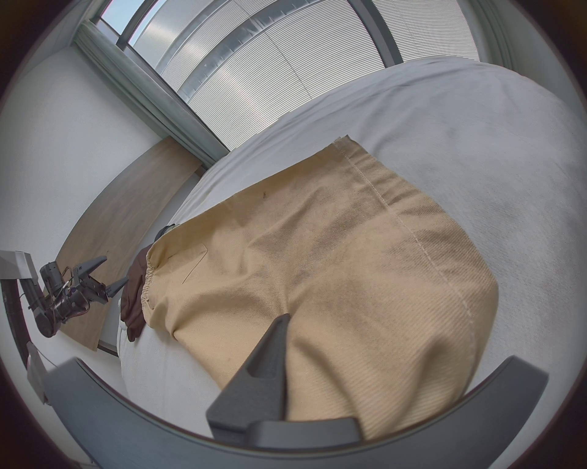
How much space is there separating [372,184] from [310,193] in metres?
0.08

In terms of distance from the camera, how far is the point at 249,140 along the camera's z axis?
35.67 inches

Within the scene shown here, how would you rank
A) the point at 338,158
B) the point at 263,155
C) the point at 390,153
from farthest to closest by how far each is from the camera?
the point at 263,155
the point at 338,158
the point at 390,153

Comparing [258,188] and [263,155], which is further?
[263,155]

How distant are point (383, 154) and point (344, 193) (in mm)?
63

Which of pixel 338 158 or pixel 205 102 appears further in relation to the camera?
pixel 205 102

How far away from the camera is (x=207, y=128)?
105.2 centimetres

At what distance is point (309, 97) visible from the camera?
0.86m

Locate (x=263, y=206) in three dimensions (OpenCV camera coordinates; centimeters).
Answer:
(-4.4, -4.2, 23.4)

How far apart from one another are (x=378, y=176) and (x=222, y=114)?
4.429ft

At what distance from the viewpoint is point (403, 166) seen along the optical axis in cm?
12.3

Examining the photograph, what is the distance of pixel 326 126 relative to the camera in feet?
0.97

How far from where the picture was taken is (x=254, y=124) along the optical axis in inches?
40.61

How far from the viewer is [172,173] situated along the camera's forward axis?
0.96 meters

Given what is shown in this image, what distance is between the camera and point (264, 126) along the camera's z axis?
1041 mm

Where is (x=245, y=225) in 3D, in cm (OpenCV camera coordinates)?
(-7.4, -1.4, 23.8)

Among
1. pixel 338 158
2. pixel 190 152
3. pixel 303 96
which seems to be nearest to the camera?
pixel 338 158

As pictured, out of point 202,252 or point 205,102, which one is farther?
point 205,102

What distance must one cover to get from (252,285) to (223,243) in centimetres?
12.0

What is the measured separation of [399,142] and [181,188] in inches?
52.17

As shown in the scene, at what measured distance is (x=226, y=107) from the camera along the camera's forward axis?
3.055 feet

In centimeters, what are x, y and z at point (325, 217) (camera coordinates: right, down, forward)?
(3.2, -1.7, 15.5)

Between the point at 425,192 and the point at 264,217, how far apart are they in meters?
0.19
